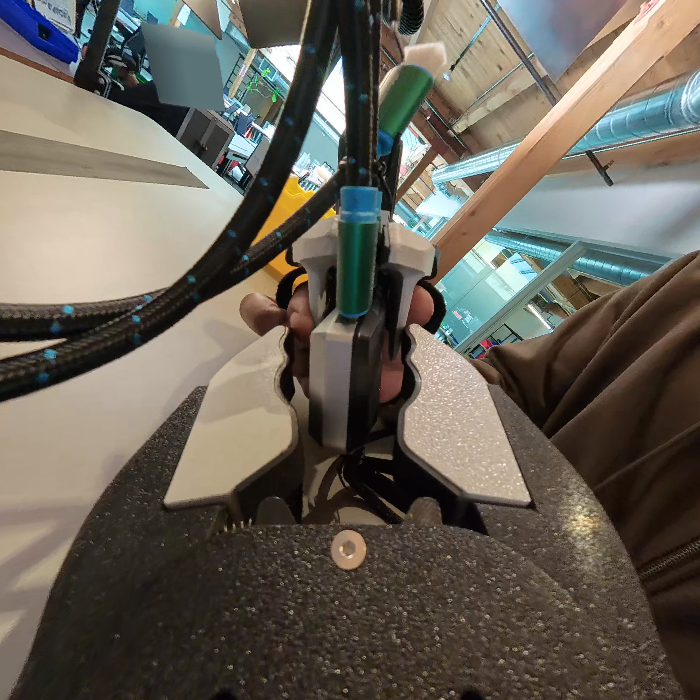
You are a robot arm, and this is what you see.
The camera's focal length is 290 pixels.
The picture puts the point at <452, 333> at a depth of 4217 mm.
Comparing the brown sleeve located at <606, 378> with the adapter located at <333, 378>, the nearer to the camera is the adapter.
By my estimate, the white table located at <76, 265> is 187 mm from the camera.
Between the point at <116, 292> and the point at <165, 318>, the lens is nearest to the point at <165, 318>.
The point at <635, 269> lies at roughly 2586 mm from the camera.
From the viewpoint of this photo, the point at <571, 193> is 3354 mm away.
